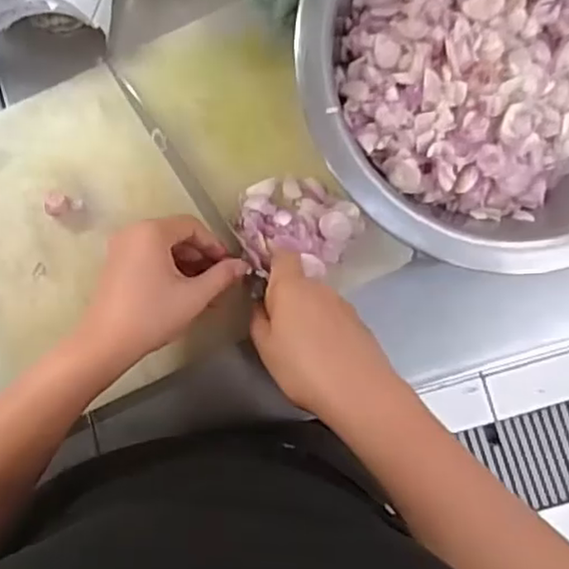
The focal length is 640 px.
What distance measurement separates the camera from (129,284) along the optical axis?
1.361ft

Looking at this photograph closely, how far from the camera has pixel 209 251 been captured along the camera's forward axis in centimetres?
48.3

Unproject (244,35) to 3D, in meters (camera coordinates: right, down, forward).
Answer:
(-0.038, -0.211, 0.538)

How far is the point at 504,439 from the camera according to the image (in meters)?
1.52

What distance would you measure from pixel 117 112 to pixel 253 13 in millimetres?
144

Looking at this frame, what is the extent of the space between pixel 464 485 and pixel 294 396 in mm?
107

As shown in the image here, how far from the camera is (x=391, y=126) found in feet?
1.62

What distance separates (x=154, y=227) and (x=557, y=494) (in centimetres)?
138.6

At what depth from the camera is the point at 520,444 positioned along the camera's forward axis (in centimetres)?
154.2

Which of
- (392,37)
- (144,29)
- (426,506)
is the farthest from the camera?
(144,29)

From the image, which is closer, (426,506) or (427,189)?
(426,506)

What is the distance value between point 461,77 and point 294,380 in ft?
0.80

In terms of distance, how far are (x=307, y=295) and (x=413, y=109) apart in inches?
6.32

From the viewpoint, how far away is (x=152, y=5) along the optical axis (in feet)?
1.80

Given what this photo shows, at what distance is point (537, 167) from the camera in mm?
546

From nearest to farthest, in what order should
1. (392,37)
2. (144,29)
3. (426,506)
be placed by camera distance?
(426,506) < (392,37) < (144,29)

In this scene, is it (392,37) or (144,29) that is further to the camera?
(144,29)

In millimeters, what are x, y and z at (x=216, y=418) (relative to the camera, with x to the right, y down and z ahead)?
(-61, 110, 531)

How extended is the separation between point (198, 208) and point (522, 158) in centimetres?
24.6

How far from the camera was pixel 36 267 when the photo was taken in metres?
0.50

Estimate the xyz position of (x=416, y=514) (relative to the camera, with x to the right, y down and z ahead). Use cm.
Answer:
(7.0, 13.1, 39.3)

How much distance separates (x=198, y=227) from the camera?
0.47m

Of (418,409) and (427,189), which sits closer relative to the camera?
(418,409)
